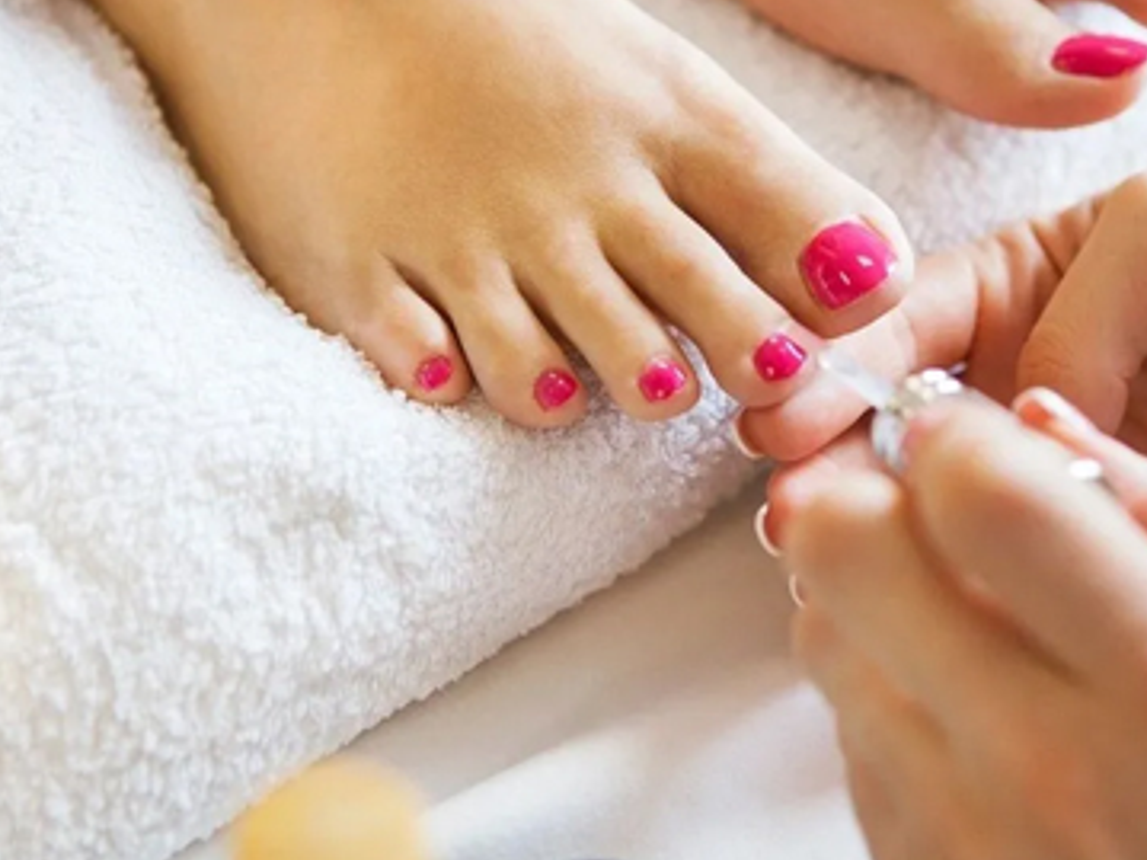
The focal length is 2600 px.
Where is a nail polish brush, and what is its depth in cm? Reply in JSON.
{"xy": [912, 404], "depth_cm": 52.0}
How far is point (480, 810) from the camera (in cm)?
57.5
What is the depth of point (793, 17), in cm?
69.7
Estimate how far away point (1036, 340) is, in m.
0.625
